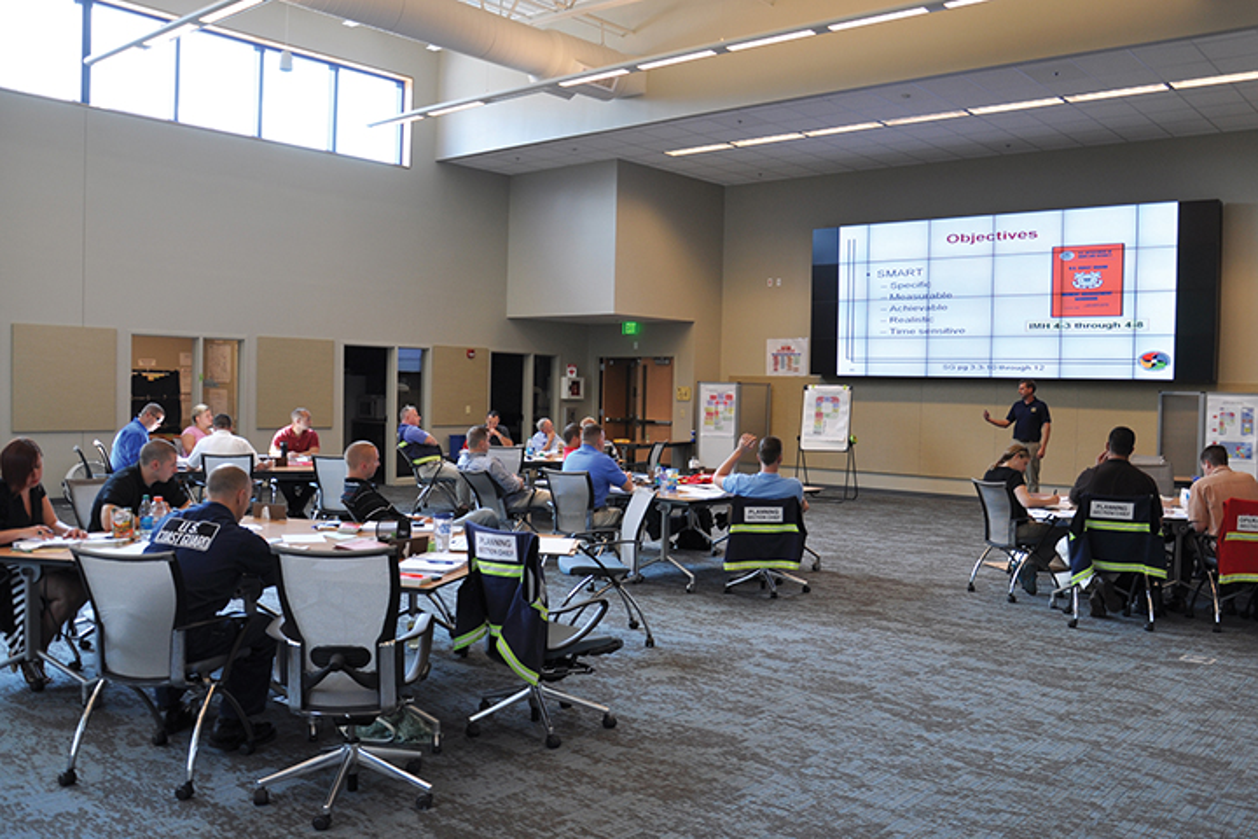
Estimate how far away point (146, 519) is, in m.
5.316
